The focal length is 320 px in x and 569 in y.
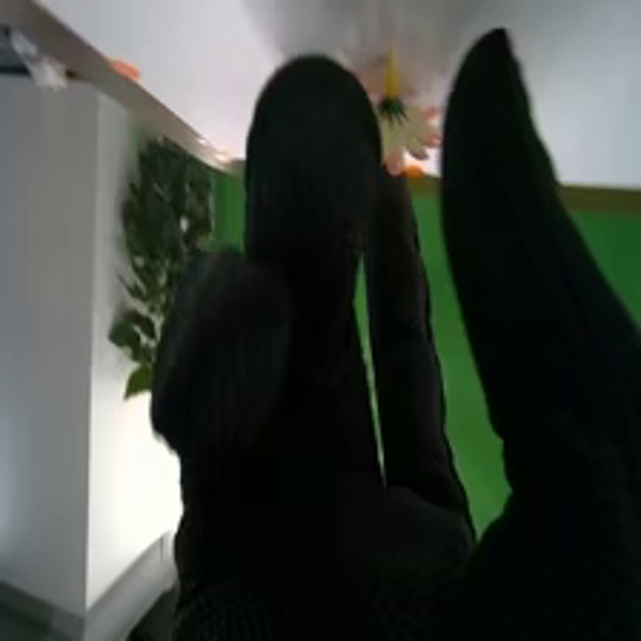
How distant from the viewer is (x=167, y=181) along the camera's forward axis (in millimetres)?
2757

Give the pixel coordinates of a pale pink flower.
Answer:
(419, 130)

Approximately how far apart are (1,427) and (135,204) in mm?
1506

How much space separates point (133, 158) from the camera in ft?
9.036

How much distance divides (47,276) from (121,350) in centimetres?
62.6

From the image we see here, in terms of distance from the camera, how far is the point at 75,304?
2.560 meters

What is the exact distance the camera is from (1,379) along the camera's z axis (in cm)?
264.7

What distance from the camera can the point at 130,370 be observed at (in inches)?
112.05

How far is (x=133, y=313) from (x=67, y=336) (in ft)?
1.547

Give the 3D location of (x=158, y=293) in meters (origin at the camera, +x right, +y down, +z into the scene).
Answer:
(-1.450, -0.123, 2.831)

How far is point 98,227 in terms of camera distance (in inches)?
99.82

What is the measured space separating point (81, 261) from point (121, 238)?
0.985ft

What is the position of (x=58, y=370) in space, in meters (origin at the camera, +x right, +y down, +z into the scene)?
(-2.143, 0.239, 2.590)

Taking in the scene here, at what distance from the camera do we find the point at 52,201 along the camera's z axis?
2.555m

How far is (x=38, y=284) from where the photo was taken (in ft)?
8.499
